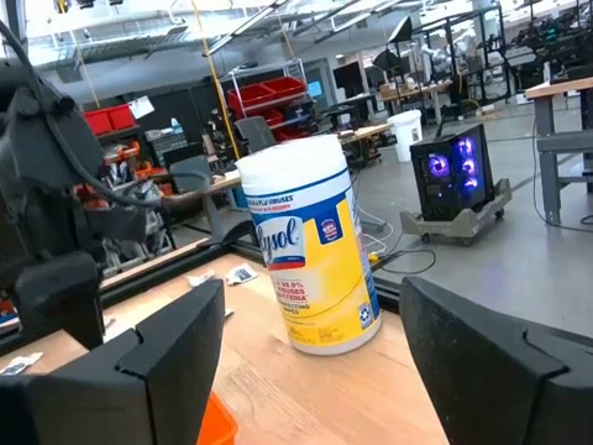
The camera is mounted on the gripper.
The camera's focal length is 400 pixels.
(1) Which one is farther, camera-wise: point x=72, y=83 or point x=524, y=281?
Solution: point x=72, y=83
(2) What is the depth value of point x=273, y=43 (feet)? No need to be exact.
Solution: ~17 ft
(3) What distance separates point x=299, y=118 from the camera (feet)? No need to be exact.
Solution: ~13 ft
